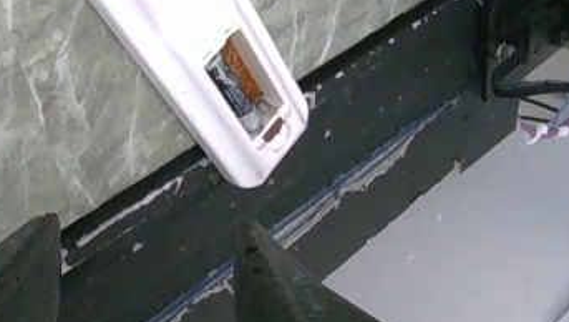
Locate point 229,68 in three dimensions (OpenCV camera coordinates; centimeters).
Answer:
(-2.2, -3.5, 27.5)

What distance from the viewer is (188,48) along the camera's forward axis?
0.826 ft

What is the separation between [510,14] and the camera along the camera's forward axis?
1.434ft

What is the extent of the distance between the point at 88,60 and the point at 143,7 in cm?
3.0

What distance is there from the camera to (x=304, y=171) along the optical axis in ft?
1.184

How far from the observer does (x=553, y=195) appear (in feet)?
2.021

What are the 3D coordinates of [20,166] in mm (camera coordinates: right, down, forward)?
(-92, 2, 241)

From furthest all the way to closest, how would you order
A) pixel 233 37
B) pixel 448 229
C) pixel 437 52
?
pixel 448 229 → pixel 437 52 → pixel 233 37

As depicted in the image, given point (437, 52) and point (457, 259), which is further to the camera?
point (457, 259)

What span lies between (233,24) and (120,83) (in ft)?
0.154

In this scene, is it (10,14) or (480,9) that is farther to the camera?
(480,9)

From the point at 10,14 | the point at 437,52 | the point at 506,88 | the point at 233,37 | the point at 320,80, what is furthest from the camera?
the point at 506,88

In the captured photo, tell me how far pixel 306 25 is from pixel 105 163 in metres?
0.114

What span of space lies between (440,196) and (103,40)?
0.281m

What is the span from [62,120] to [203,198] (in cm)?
8.6

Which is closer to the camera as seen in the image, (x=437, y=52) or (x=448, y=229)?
(x=437, y=52)

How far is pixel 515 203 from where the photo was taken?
565mm

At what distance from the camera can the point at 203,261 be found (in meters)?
0.329

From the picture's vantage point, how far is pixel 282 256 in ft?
0.392

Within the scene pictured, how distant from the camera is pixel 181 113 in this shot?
272mm

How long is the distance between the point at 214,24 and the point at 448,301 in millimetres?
352

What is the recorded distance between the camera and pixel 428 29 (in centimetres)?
39.8

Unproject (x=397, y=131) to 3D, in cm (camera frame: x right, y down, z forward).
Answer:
(6.0, -1.6, 41.0)
